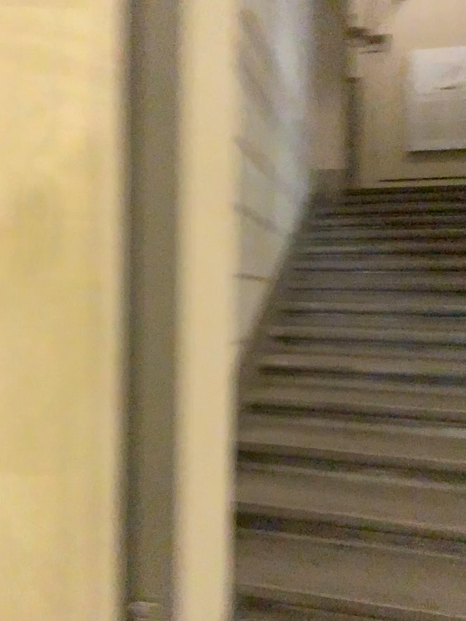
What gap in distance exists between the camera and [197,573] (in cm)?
138

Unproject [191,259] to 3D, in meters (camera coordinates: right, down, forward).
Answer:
(-0.09, -0.10, 1.17)

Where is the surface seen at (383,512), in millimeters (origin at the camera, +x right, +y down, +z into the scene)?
(555, 743, 2065)

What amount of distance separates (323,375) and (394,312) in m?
0.81

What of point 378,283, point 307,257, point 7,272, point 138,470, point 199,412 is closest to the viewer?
point 7,272

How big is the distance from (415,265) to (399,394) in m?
1.62

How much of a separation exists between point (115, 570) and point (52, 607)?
15 centimetres

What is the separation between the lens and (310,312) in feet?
11.5

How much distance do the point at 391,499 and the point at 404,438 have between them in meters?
0.36

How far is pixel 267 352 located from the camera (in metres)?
3.11

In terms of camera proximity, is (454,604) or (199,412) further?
(454,604)

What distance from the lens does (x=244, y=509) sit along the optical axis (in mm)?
2159

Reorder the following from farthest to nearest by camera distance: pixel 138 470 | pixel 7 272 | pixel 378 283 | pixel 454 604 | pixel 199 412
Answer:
1. pixel 378 283
2. pixel 454 604
3. pixel 199 412
4. pixel 138 470
5. pixel 7 272

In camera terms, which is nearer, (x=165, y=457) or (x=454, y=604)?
(x=165, y=457)

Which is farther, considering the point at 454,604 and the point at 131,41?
the point at 454,604

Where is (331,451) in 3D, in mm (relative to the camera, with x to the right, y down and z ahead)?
(414, 598, 2374)

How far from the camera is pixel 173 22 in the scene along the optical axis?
2.47 feet

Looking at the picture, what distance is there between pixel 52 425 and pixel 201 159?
2.23ft

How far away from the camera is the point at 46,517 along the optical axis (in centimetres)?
84

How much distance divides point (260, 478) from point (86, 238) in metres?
1.72

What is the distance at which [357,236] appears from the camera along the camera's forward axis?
4709 mm

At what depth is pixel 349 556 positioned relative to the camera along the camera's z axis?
6.31 feet

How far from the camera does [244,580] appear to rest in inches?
72.0
